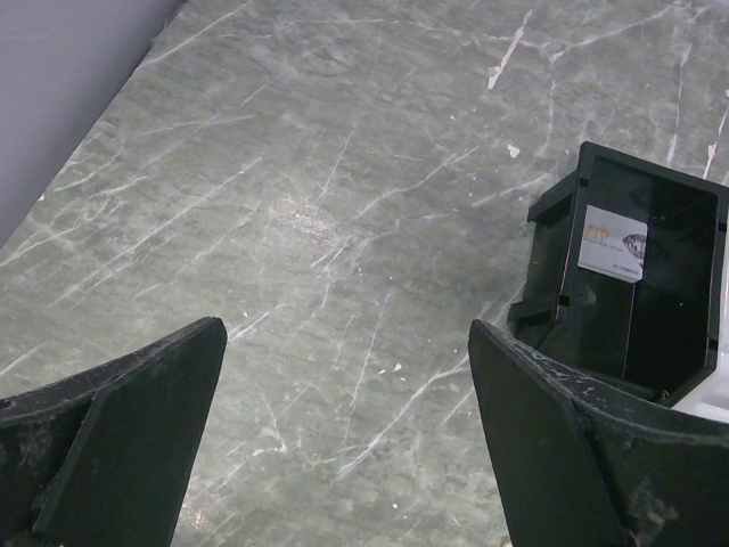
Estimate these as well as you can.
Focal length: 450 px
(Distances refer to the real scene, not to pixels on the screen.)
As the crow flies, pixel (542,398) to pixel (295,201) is 30.6 centimetres.
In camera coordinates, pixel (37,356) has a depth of 32.4 centimetres.
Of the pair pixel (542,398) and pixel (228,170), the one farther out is pixel (228,170).
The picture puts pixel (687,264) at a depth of 34.7 centimetres.
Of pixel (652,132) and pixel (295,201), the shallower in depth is pixel (295,201).
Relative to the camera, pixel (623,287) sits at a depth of 38.7 centimetres.
